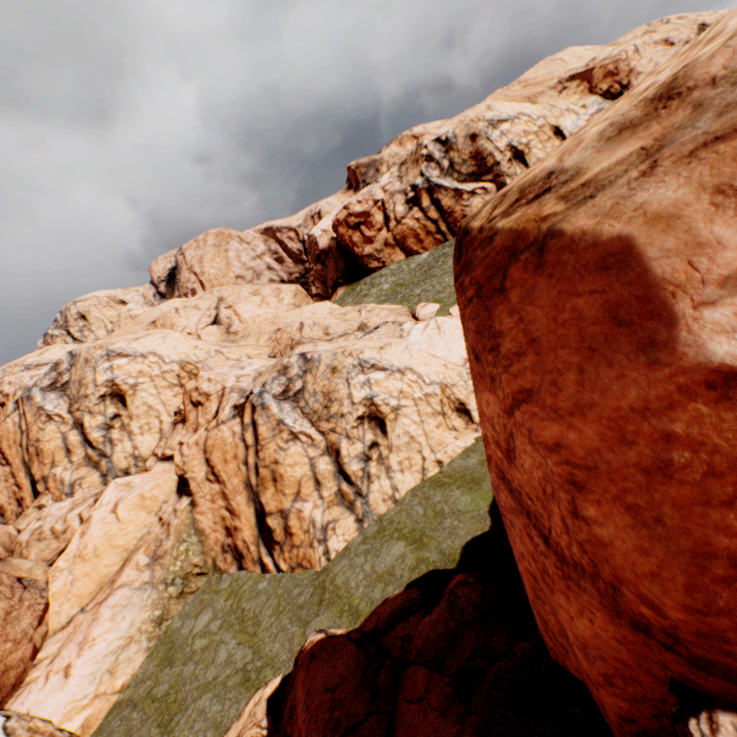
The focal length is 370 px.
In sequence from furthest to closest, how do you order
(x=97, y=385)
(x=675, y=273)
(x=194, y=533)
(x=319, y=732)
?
(x=97, y=385) → (x=194, y=533) → (x=319, y=732) → (x=675, y=273)

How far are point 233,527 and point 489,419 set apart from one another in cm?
1750

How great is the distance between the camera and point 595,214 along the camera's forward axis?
1.66m

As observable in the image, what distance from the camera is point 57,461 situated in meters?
29.5

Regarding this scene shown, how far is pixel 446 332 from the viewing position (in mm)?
23000

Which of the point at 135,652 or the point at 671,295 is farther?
the point at 135,652

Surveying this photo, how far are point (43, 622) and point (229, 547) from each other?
8.60 meters

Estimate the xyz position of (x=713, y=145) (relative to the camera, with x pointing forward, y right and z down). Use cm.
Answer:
(132, 124, -80)

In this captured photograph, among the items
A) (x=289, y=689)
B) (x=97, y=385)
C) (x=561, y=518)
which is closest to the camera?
(x=561, y=518)

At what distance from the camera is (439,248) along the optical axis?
168 feet

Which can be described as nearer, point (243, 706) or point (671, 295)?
point (671, 295)

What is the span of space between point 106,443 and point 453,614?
31526mm

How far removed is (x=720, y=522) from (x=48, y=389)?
42.9 meters

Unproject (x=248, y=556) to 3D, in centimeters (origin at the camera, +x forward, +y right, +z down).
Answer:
(1666, -544, 851)

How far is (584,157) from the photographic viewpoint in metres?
1.92

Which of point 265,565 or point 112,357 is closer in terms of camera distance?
point 265,565

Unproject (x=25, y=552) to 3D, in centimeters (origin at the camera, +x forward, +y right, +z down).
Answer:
(2031, -1888, 1012)

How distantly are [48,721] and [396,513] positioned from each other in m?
13.9

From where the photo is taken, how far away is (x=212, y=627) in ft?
48.3

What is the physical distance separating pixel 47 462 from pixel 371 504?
3000cm

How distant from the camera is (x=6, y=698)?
14117 millimetres

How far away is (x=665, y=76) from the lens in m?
1.86

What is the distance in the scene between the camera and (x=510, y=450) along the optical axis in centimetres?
270
